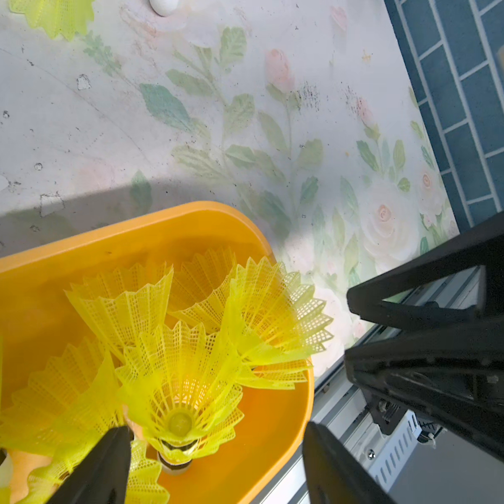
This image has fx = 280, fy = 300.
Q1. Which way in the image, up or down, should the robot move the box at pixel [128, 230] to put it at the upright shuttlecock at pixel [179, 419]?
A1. Down

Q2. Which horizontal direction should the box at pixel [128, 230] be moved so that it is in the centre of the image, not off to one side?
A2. Right

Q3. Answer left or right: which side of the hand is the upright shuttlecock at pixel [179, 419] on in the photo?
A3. Left

